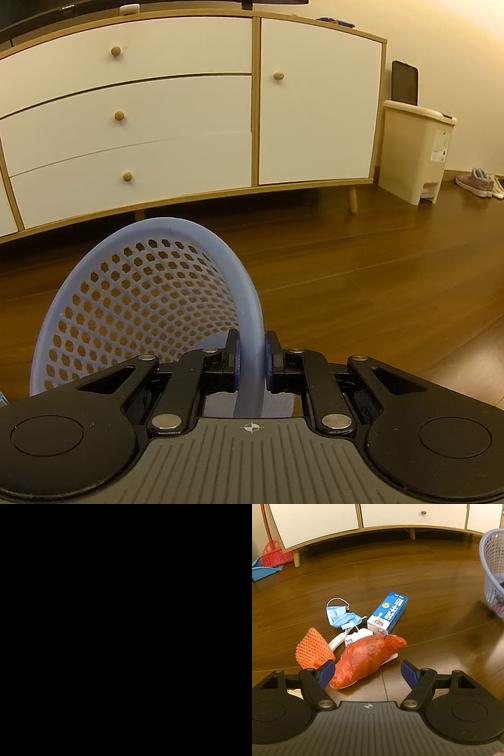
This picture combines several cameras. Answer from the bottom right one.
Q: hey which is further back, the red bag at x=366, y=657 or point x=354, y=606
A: Point x=354, y=606.
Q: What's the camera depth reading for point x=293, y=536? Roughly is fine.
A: 18 inches.
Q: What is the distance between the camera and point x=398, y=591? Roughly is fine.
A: 18 inches.
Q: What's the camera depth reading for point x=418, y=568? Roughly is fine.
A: 21 inches.
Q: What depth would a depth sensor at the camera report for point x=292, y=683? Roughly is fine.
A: 3 inches.
